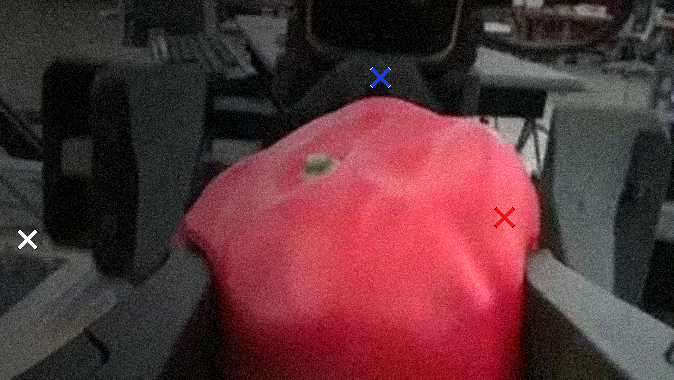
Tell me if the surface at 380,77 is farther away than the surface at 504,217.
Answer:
Yes.
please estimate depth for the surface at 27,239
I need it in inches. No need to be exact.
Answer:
The camera is 19 in from the surface at 27,239.
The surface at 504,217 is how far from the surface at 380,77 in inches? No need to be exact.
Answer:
Around 4 in, point to point.
